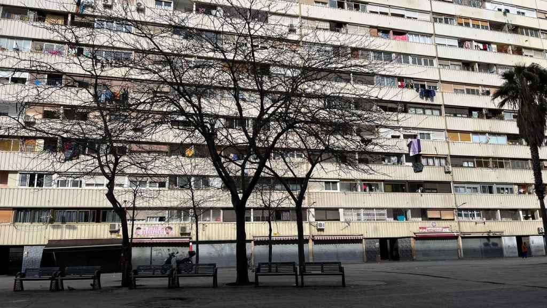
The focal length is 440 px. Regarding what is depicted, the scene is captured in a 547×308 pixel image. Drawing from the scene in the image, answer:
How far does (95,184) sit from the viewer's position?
30328 mm

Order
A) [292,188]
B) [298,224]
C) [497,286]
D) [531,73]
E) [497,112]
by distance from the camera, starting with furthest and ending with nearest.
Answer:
1. [497,112]
2. [292,188]
3. [531,73]
4. [298,224]
5. [497,286]

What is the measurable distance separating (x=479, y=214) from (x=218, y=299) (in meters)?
35.0

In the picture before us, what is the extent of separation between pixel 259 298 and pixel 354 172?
87.6 ft

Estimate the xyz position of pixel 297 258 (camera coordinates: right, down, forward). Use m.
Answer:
(1.86, 8.11, 34.09)

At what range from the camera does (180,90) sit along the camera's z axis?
12.9 metres

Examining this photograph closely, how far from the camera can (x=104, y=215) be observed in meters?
30.3

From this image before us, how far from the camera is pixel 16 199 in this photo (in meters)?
28.6

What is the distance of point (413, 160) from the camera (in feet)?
124

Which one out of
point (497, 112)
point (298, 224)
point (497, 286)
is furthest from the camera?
point (497, 112)

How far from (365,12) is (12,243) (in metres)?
33.6

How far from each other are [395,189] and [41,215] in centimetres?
2677

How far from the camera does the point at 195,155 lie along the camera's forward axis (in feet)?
93.6

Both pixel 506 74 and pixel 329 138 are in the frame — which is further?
pixel 506 74

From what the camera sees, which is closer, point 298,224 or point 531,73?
point 298,224

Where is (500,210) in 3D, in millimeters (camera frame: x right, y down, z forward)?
(20588, 5105, 39562)

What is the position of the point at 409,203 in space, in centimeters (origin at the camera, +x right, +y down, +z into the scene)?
(1142, 413, 3653)

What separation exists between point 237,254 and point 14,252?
2291cm

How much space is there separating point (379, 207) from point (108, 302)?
2899 cm

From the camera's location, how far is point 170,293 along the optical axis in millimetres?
11109

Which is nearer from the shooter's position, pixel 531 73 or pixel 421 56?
pixel 531 73

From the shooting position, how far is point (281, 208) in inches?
1310

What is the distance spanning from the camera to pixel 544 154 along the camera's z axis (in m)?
42.0
